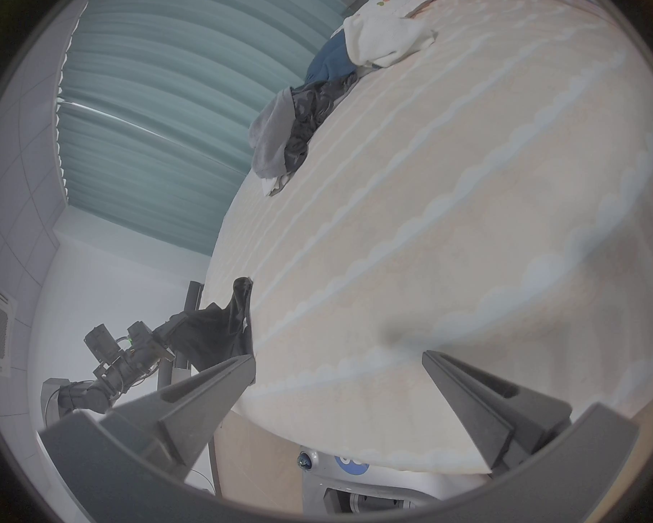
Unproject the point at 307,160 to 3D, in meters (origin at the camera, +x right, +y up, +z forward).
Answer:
(-0.040, 0.208, 0.357)

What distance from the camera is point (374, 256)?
0.154 metres

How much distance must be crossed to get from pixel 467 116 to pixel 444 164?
0.186ft

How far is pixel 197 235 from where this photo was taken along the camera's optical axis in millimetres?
2286

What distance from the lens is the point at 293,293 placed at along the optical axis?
239mm

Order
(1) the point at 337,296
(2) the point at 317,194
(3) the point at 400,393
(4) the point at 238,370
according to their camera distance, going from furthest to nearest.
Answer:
(2) the point at 317,194, (1) the point at 337,296, (3) the point at 400,393, (4) the point at 238,370

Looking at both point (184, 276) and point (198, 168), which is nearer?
point (198, 168)

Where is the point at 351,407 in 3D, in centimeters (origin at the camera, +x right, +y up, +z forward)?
(1.9, -11.4, 12.2)

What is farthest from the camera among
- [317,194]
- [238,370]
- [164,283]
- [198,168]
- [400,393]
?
[164,283]

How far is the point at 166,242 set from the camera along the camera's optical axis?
2.246 metres

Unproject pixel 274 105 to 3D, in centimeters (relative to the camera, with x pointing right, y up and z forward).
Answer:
(-12.5, 36.4, 35.3)

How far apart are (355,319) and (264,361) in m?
0.183

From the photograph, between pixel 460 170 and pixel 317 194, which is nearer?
pixel 460 170

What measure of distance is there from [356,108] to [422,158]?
0.224m

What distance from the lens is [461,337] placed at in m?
0.085

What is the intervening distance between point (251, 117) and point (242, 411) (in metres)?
1.798

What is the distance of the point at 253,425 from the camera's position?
0.230 m

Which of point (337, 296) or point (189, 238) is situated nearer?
point (337, 296)

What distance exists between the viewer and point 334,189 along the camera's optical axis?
0.237 meters

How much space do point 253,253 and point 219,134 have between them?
1.568 metres

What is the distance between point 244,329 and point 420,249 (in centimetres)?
34.6

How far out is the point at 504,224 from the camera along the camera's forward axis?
8.1 centimetres

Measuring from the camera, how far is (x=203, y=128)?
1219 mm
